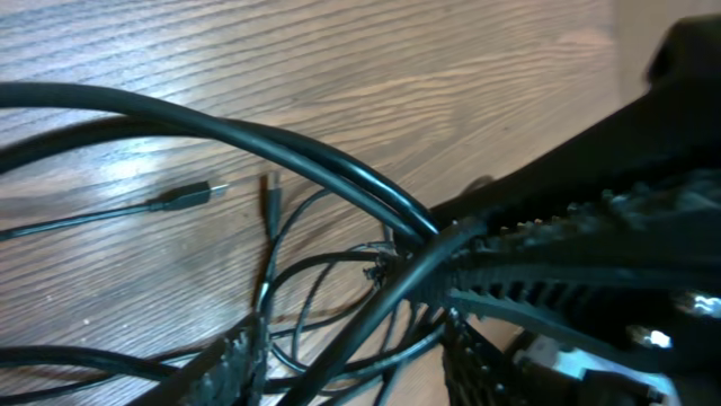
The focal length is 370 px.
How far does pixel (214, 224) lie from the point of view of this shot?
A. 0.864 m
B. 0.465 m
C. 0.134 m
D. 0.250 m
D. 0.250 m
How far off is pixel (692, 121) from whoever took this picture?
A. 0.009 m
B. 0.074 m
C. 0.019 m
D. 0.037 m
B. 0.074 m
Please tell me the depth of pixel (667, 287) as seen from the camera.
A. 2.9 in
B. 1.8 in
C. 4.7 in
A. 2.9 in
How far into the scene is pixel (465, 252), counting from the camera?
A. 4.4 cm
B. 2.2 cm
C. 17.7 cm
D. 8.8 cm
D. 8.8 cm
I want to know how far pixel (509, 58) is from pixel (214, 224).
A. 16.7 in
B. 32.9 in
A. 16.7 in
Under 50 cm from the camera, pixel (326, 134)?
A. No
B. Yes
B. Yes
